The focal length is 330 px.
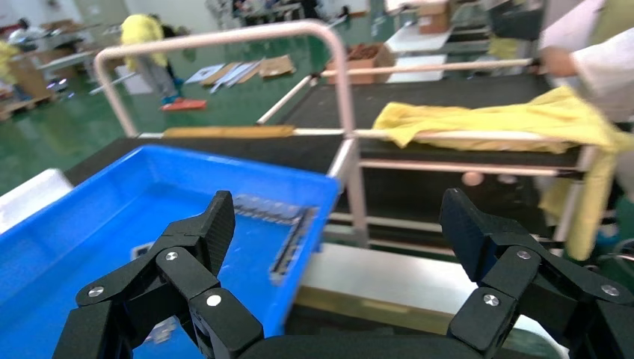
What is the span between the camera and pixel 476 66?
4.634ft

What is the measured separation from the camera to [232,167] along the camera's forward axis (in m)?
0.509

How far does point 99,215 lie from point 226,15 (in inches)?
259.79

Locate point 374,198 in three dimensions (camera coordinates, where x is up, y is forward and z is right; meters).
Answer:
(-0.068, 1.471, 0.258)

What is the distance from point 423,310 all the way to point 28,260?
57.9 centimetres

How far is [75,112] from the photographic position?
170.80 inches

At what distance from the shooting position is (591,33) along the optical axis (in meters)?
1.453

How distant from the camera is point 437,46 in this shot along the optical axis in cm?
283.5

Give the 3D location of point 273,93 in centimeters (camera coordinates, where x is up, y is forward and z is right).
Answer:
(122.0, 439.2, -60.0)

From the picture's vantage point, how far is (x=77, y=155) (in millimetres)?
3440

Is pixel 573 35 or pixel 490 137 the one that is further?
pixel 573 35

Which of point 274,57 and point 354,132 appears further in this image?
point 274,57

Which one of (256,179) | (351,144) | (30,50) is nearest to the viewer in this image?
(256,179)

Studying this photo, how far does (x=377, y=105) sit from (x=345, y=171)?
2.616 ft

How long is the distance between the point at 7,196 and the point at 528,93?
149.7cm

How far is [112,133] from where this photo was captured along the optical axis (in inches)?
150.29

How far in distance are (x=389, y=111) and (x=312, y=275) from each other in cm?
70.6

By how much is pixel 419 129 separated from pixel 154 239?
0.801 meters

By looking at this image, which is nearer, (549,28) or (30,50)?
(549,28)

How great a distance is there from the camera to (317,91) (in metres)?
1.634

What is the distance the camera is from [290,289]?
0.329 metres

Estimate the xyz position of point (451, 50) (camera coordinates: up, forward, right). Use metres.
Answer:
(1.283, 3.118, 1.294)

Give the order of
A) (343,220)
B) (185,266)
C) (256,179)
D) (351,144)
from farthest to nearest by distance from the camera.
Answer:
(343,220) → (351,144) → (256,179) → (185,266)
